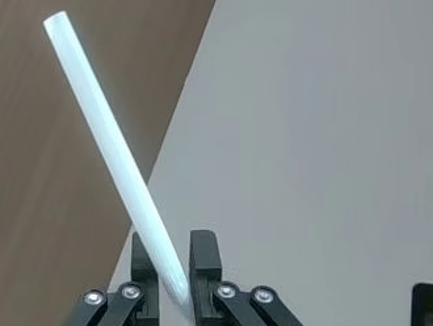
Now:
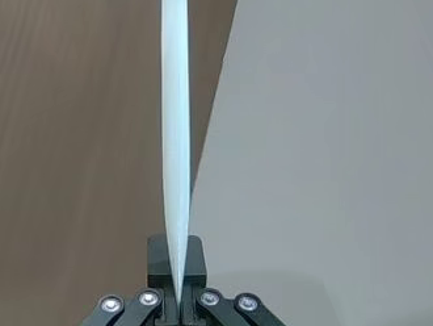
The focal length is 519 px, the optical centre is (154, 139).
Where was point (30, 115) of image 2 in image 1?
[11, 91]
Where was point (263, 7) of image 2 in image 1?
[247, 13]
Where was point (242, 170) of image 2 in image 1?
[214, 171]
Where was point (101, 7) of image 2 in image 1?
out of view
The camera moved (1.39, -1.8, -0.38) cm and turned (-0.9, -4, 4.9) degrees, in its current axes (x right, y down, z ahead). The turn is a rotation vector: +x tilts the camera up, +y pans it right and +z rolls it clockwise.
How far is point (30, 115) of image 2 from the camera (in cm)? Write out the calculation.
Same point in image 1: (11, 91)
Lens distortion: small
Corrected for the turn = (11, 91) rotated by (0.9, 4, -4.9) degrees = (45, 94)
Shift in y = 94 - 115 = -21 px
Pixels from centre = 94 - 139 = -45 px
Depth = (focal length * move down - pixels from centre * move ahead) / shift = (519 * (-1.8) - (-45) * (-0.38)) / (-21) = (-934.2 - 17.1) / (-21) = -951.3 / (-21) = 45.3 cm
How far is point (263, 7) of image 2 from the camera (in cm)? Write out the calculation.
Same point in image 1: (247, 13)
Lens distortion: small
Corrected for the turn = (247, 13) rotated by (0.9, 4, -4.9) degrees = (274, -7)
Shift in y = -7 - 7 = -14 px
Pixels from centre = -7 - 139 = -146 px
Depth = (focal length * move down - pixels from centre * move ahead) / shift = (519 * (-1.8) - (-146) * (-0.38)) / (-14) = (-934.2 - 55.48) / (-14) = -989.68 / (-14) = 70.7 cm
